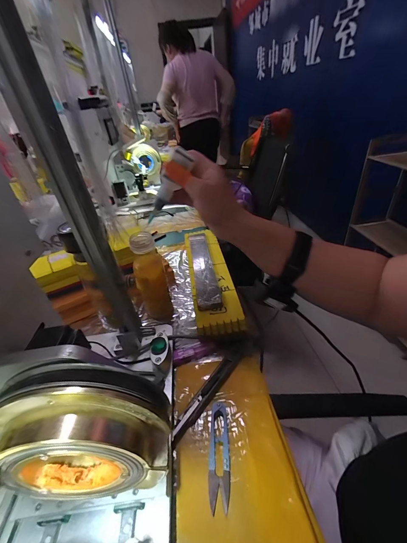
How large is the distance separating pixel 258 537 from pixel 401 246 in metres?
1.527

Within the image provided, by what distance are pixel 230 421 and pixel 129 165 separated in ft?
3.414

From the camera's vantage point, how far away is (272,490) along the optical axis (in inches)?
9.94

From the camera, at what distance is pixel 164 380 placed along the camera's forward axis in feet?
1.125

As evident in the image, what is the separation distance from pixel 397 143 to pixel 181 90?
1896 millimetres

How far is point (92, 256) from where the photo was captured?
0.975 ft

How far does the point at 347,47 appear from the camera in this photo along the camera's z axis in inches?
66.42

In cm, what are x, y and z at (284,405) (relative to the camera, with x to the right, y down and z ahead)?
(15.2, 25.5, 47.3)

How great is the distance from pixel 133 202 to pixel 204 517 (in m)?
1.001

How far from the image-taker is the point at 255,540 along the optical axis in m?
0.223

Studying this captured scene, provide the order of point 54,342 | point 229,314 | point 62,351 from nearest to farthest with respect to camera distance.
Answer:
point 62,351 < point 54,342 < point 229,314

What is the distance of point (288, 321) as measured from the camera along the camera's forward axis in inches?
48.30

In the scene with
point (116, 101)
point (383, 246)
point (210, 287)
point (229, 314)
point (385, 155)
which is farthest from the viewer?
point (116, 101)

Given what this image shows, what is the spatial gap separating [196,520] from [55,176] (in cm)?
35.6

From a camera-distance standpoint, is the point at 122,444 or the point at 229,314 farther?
the point at 229,314

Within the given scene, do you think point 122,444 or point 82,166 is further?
point 82,166

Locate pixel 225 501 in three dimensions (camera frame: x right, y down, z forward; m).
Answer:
(0.021, 0.226, 0.245)

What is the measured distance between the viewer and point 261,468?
0.881 ft

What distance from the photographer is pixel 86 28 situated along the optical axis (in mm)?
1380

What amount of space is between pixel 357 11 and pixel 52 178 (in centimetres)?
236.5

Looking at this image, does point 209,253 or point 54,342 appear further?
point 209,253

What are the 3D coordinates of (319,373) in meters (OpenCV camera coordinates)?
(0.571, 0.502, 1.226)

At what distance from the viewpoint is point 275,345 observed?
124.8 centimetres
